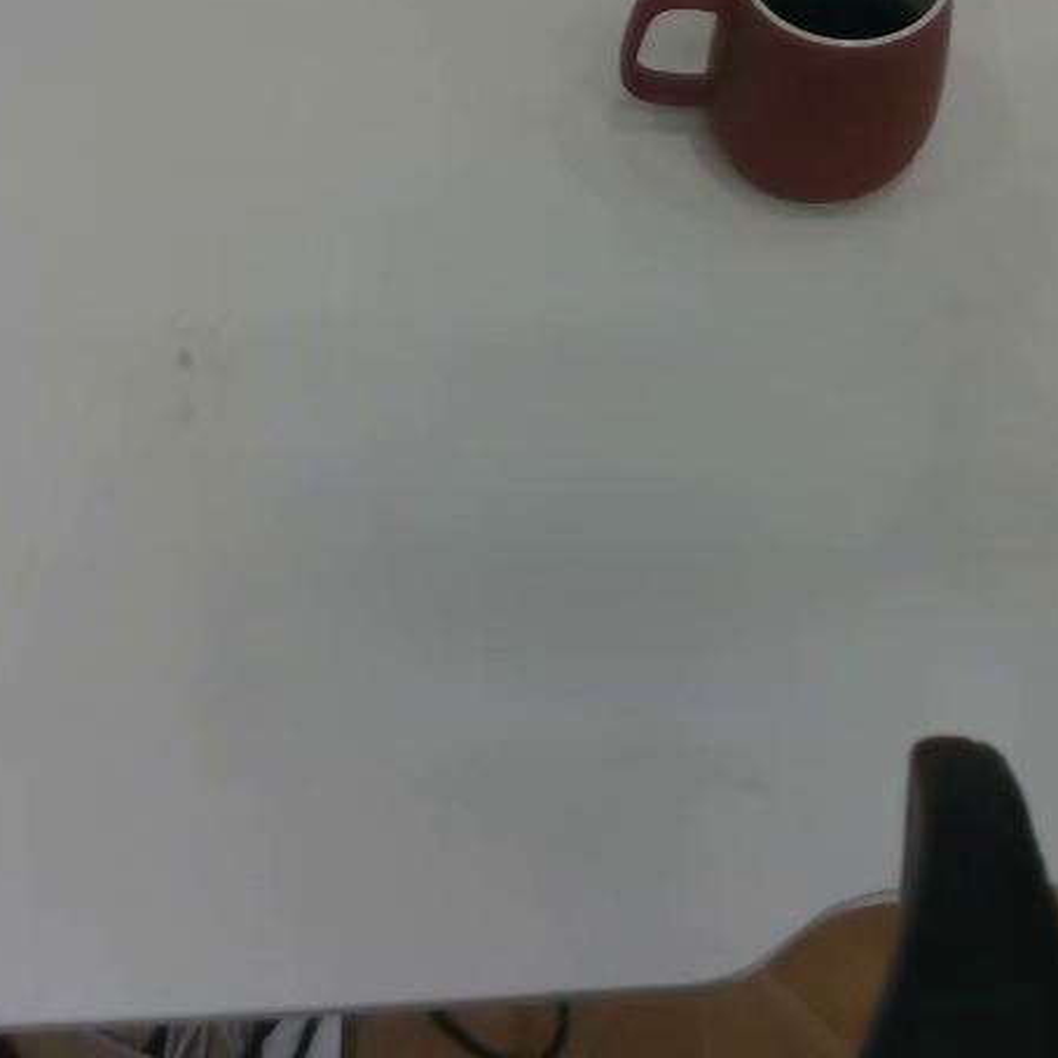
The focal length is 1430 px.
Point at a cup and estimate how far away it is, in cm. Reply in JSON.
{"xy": [836, 76], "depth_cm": 51.3}
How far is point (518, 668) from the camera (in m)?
0.486
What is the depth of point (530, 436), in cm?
52.6
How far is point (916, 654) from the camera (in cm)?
49.4
